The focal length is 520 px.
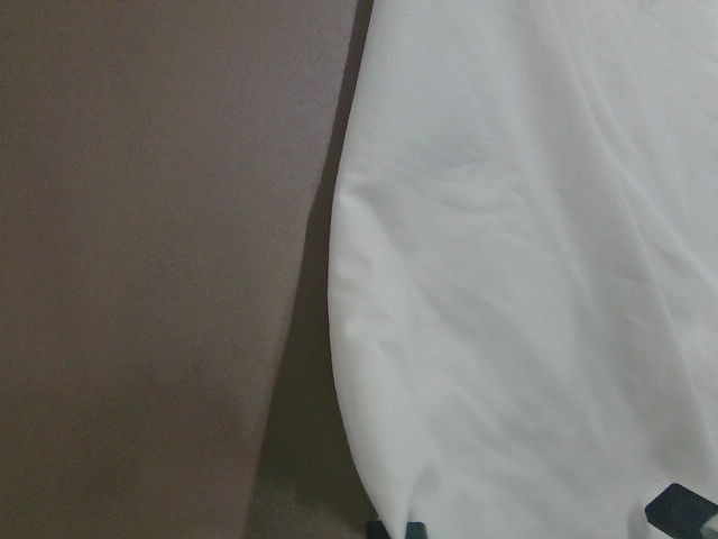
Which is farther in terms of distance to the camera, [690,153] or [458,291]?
[690,153]

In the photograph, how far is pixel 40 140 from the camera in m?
0.153

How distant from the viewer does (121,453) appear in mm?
150

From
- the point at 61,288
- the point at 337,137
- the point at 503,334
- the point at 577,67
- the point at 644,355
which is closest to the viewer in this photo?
the point at 61,288

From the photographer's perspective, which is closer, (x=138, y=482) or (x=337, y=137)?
(x=138, y=482)

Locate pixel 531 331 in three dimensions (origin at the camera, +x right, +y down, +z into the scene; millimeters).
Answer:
(79, 27, 240)

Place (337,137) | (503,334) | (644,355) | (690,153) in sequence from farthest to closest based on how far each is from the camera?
(690,153), (644,355), (503,334), (337,137)

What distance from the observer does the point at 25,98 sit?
0.500ft

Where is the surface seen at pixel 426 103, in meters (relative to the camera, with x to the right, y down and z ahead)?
(0.029, -0.073, 0.226)

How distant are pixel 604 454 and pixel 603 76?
21.2 cm

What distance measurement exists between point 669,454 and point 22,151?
315 mm

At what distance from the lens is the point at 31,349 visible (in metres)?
0.143

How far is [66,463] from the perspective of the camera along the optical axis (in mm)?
143

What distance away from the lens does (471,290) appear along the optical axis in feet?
0.739

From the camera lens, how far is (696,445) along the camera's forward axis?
0.919ft

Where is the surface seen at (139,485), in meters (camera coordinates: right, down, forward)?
(-0.064, 0.062, 0.151)

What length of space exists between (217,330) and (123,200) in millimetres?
50

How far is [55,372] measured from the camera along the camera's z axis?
0.476 ft

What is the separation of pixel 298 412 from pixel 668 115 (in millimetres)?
316

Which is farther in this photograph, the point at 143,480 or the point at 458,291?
the point at 458,291

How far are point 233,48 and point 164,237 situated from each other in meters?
0.076

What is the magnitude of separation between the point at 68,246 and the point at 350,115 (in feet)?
0.376

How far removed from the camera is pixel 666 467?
0.888 feet
